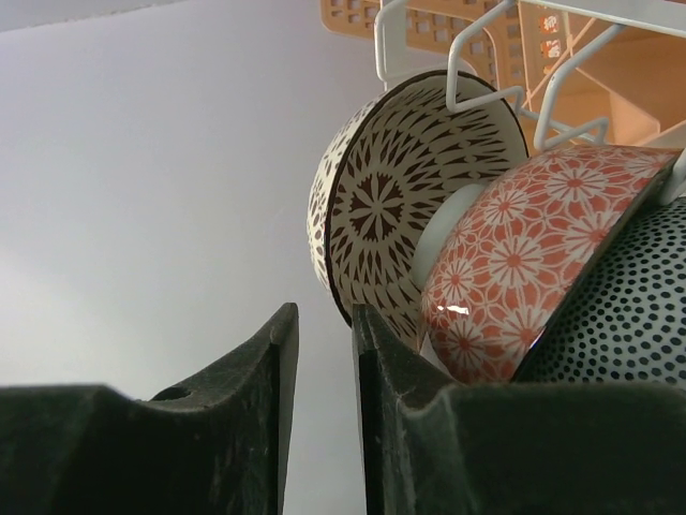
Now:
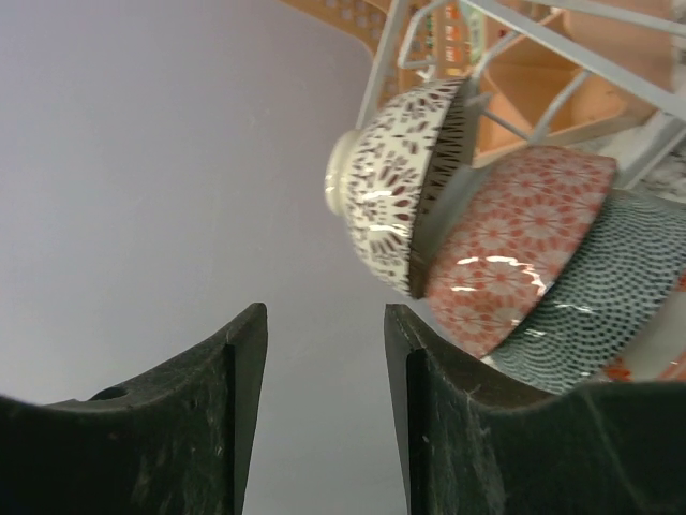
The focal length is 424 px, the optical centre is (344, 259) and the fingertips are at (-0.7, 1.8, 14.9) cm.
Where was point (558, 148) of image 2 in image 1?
[579, 147]
